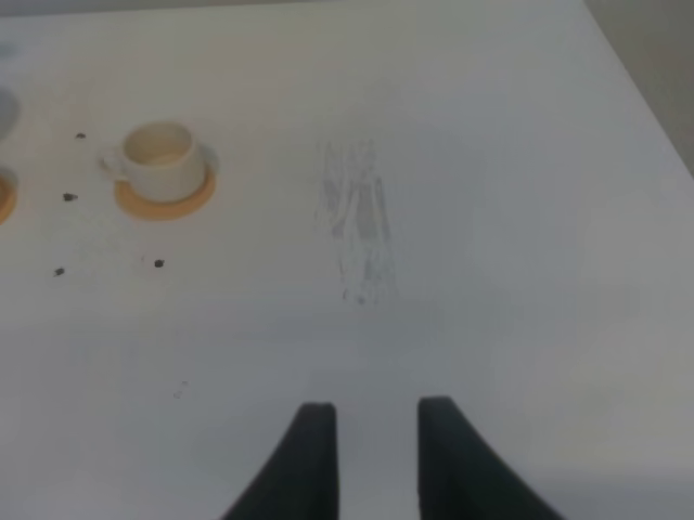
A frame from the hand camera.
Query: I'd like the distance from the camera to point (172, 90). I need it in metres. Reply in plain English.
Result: The z-distance from the camera to point (172, 90) is 0.575 m.
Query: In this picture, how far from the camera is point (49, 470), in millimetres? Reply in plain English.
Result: Point (49, 470) appears at a camera distance of 93 mm.
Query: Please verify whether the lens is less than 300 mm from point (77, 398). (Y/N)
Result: N
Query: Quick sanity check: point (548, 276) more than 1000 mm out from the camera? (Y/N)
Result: N
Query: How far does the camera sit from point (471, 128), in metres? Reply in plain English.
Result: In camera coordinates, point (471, 128) has a depth of 0.535 m.
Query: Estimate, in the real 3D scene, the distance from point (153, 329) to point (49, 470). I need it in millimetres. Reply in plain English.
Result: The Euclidean distance from point (153, 329) to point (49, 470) measures 329 mm.
